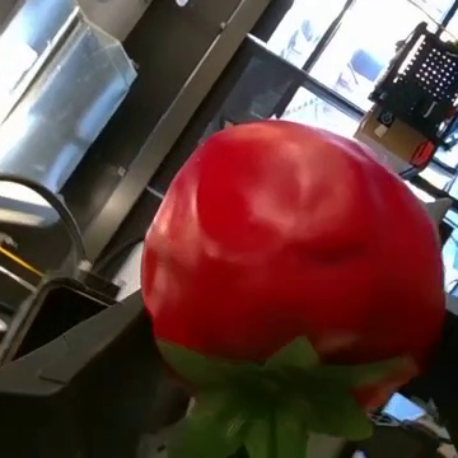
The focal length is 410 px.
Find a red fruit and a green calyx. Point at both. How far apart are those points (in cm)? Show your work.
Red fruit: at (291, 247), depth ≈ 7.7 cm
Green calyx: at (284, 400), depth ≈ 8.5 cm
Difference in the image plane ≈ 3.2 cm
Depth difference = 8.5 - 7.7 = 0.8 cm
Straight-line distance = sqrt(difference in the image plane^2 + depth difference^2) = sqrt(3.2^2 + 0.8^2) = 3.3 cm
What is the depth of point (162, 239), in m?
0.087
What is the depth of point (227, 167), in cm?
8.4
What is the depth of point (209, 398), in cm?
8.8
